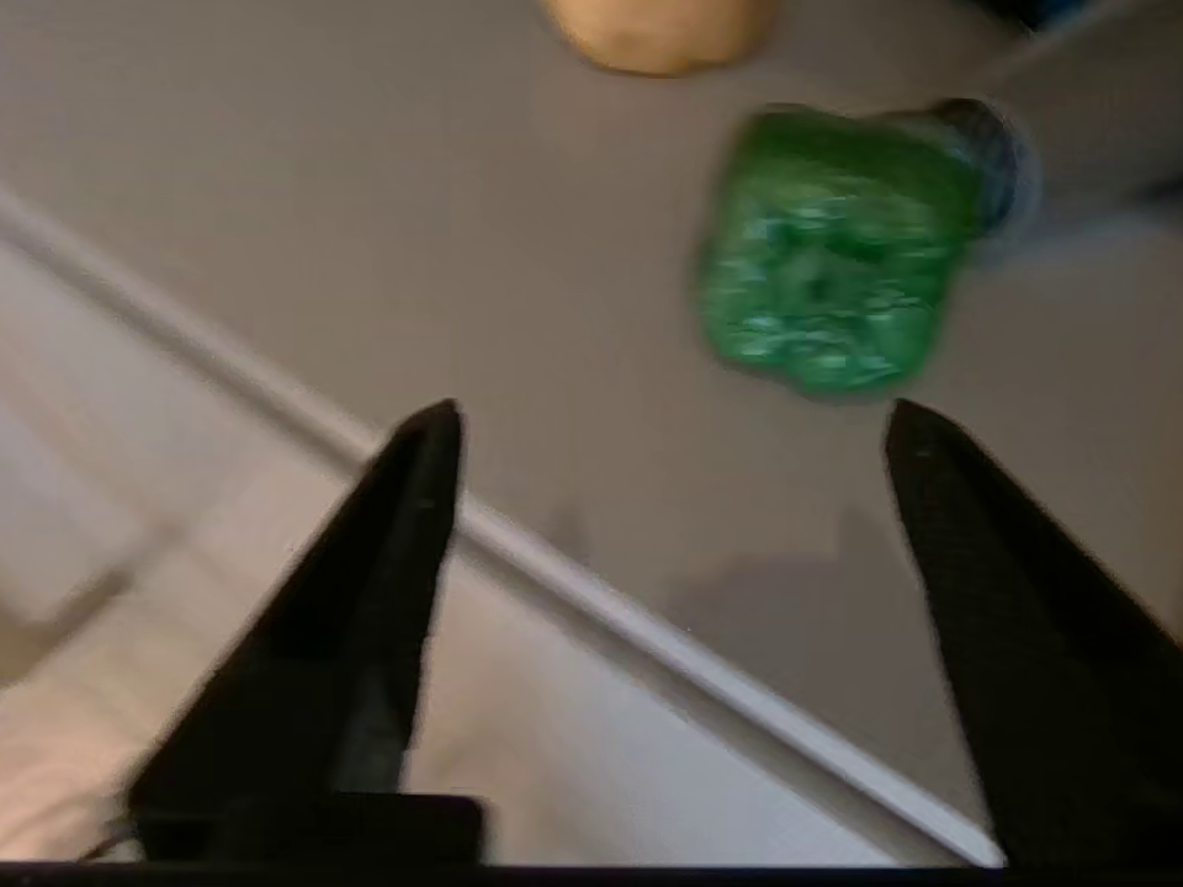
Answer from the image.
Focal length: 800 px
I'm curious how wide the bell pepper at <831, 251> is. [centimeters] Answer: 7.0 centimeters
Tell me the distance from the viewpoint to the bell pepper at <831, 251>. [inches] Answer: 8.5 inches
